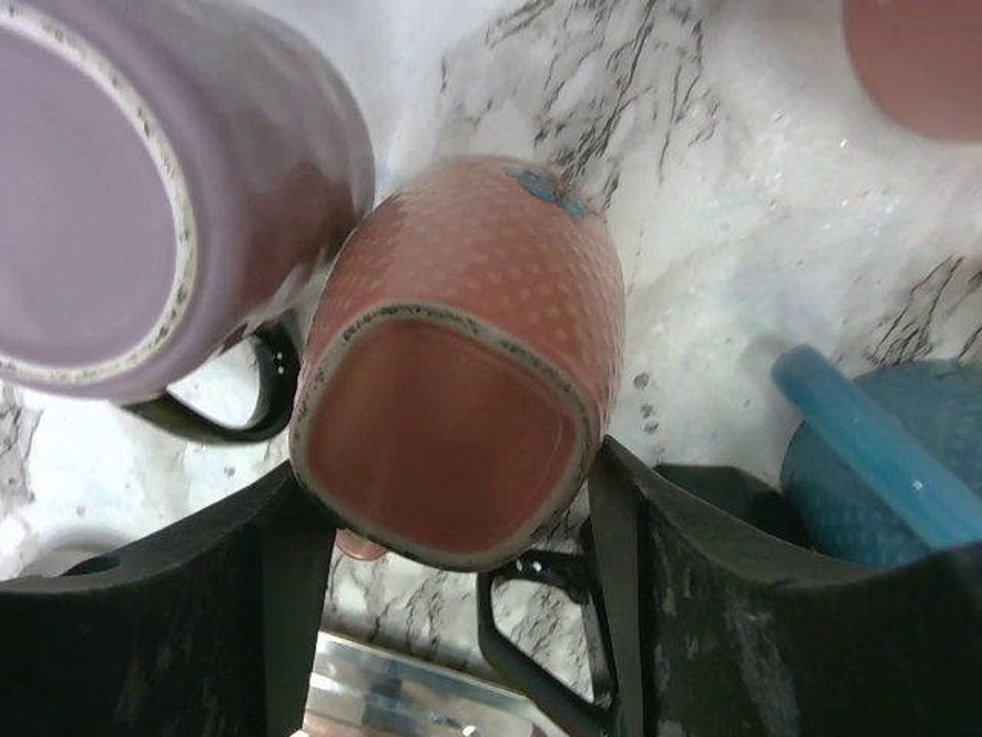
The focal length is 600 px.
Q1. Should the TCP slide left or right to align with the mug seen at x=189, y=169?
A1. Left

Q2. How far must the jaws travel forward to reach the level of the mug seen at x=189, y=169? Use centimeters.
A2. Approx. 1.3 centimeters

